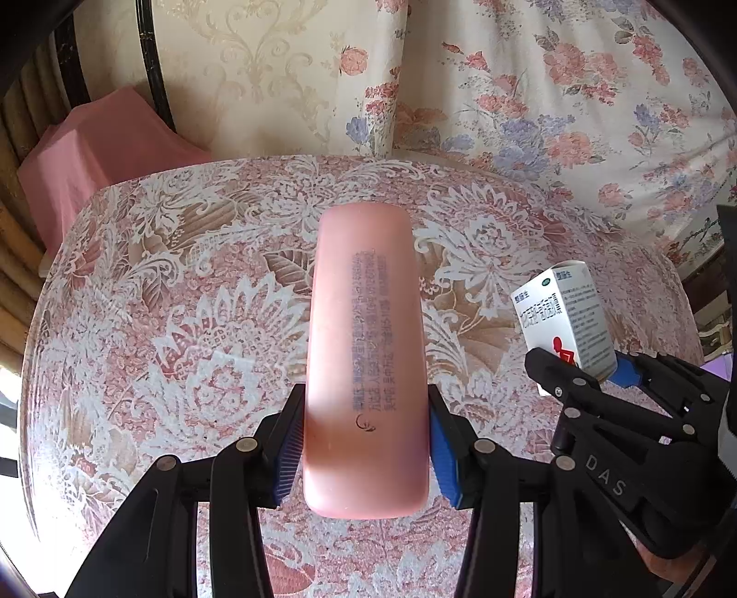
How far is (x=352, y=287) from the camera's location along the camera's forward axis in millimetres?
113

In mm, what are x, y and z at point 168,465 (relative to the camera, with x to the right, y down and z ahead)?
(-57, 43, 60)

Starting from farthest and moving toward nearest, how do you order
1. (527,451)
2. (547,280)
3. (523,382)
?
(523,382), (527,451), (547,280)

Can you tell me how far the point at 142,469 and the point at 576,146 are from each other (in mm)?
894

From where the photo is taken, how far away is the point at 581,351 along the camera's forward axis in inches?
4.41

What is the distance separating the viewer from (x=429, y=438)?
0.097 m

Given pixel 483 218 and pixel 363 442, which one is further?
pixel 483 218

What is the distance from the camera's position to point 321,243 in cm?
12.6

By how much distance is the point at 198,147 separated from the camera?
57.0 cm

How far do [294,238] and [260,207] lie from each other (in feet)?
0.214

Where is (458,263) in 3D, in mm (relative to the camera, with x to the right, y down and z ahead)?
(96, -56, 275)

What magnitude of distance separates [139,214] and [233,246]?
17.8 cm

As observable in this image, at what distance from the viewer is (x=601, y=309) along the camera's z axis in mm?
122

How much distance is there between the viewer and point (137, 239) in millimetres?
253

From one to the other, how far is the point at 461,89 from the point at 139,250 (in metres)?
0.584

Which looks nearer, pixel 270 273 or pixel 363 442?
pixel 363 442

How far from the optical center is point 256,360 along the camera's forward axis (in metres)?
0.216

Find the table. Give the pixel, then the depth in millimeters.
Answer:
(184,322), 221 millimeters
